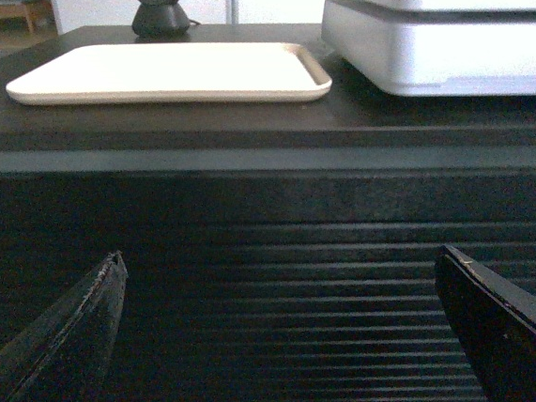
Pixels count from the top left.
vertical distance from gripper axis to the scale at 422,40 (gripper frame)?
Up 19 mm

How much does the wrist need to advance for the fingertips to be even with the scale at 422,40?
227 mm

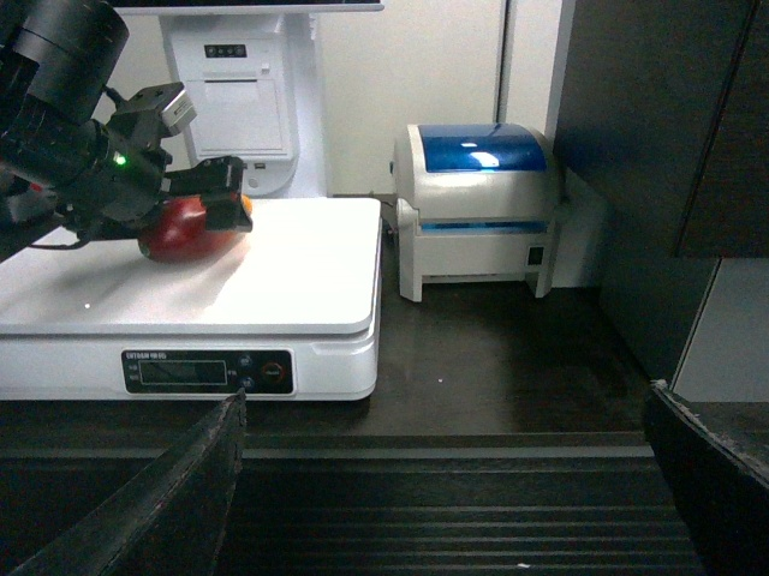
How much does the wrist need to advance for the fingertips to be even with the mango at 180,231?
302 mm

